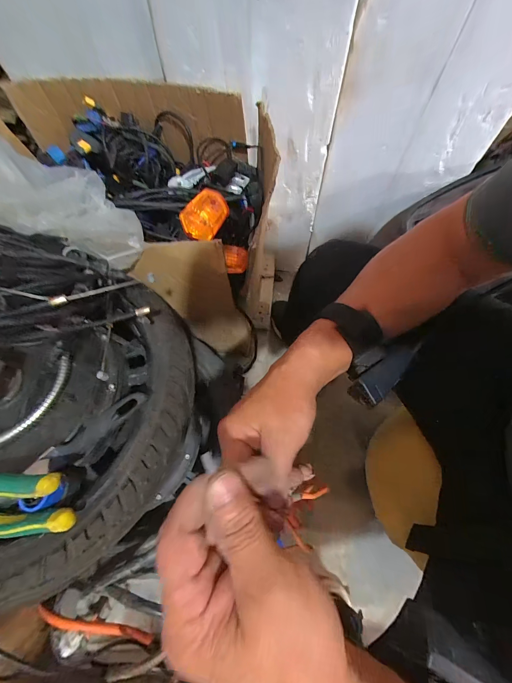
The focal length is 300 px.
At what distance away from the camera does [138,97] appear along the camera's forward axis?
0.523 metres

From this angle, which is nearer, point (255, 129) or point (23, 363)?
point (23, 363)

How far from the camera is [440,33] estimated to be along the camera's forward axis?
426 millimetres

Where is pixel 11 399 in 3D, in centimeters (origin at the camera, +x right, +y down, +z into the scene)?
(-25.3, 6.0, 31.2)

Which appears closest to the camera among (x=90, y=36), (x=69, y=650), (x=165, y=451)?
(x=165, y=451)

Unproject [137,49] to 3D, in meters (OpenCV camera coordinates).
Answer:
(-0.187, -0.458, 0.474)

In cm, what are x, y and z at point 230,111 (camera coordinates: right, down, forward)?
(-4.2, -38.0, 49.9)

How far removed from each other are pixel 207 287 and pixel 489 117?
21.55 inches

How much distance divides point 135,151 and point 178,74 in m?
0.141

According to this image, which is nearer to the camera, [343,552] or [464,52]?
[464,52]

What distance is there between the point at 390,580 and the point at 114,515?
659mm

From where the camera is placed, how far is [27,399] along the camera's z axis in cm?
31.6

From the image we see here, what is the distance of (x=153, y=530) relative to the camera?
0.431m

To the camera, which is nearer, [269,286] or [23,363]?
[23,363]

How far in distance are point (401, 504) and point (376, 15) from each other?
0.718 metres

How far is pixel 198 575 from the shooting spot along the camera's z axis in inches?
5.70

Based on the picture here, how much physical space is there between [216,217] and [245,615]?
1.381ft

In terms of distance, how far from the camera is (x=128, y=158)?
0.547 meters

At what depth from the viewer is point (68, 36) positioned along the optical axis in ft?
1.591

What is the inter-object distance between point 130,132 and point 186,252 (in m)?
0.313

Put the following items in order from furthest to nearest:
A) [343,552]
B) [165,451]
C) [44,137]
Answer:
[343,552] → [44,137] → [165,451]

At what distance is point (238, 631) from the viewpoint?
0.132 m

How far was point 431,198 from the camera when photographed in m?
0.622
